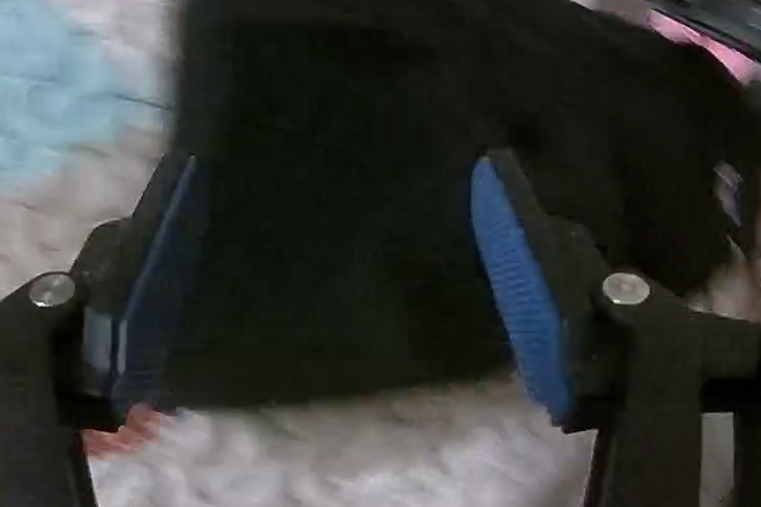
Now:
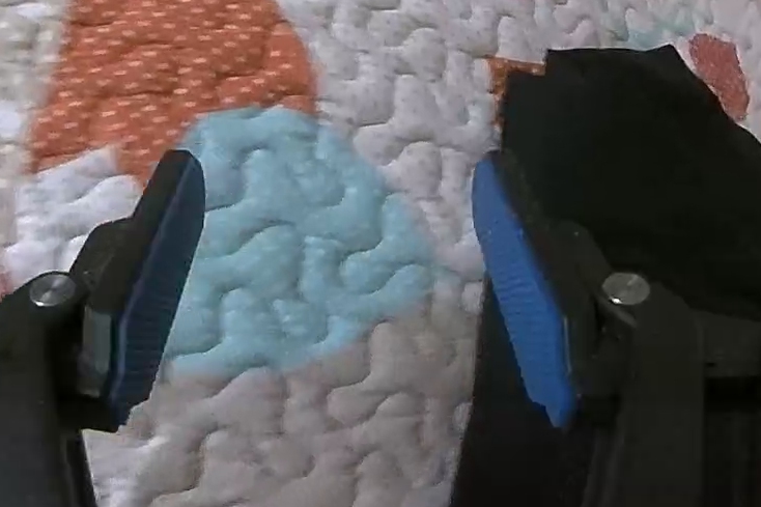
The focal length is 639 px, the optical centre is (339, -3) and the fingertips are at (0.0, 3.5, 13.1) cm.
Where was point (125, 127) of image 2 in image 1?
out of view
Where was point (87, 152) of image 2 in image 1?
out of view
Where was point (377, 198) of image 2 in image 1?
[73, 41]
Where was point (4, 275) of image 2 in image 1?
out of view
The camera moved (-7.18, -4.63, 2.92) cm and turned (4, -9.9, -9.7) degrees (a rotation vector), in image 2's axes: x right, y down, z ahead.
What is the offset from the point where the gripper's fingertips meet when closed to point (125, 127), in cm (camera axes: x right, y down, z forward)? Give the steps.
In image 1: out of view, so can't triangulate
Depth by eye ≈ 17.8 cm
Right of the camera ≈ -6.3 cm
Down from the camera ≈ 3.8 cm
Offset = (right, down, depth) − fingertips = (-6.3, 3.8, 17.8) − (0.0, 3.5, 13.1) = (-6.3, 0.3, 4.7) cm
Would closing now pinch that exact spot? no
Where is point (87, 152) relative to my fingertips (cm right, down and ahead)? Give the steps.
In image 1: out of view, so can't triangulate
Depth by eye ≈ 17.1 cm
Right of the camera ≈ -7.3 cm
Down from the camera ≈ 4.5 cm
Offset = (right, down, depth) − fingertips = (-7.3, 4.5, 17.1) − (0.0, 3.5, 13.1) = (-7.3, 1.0, 4.0) cm
Would closing now pinch that exact spot? no
